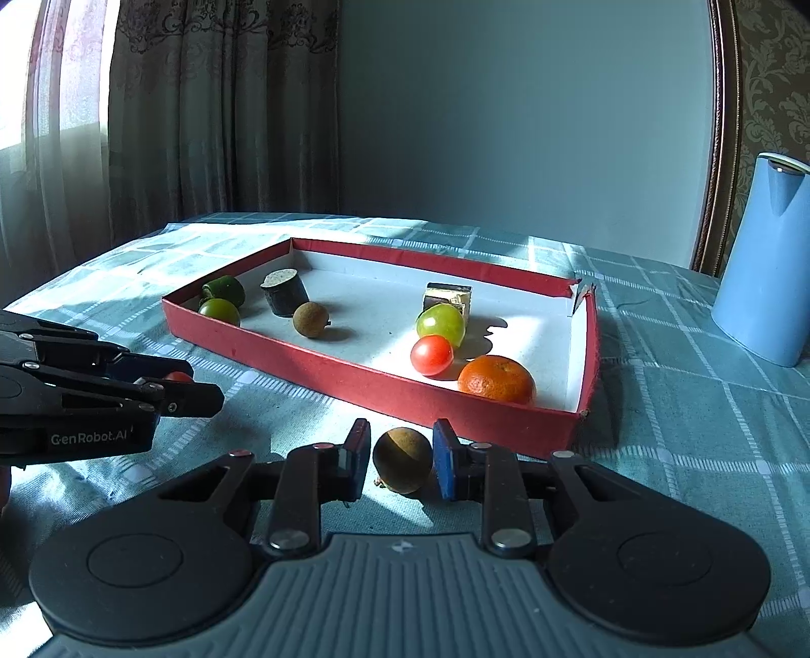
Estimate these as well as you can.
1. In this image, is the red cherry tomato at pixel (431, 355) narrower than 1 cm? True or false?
false
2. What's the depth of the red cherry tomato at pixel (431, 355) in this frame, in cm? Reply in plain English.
In this image, the depth of the red cherry tomato at pixel (431, 355) is roughly 23.8 cm.
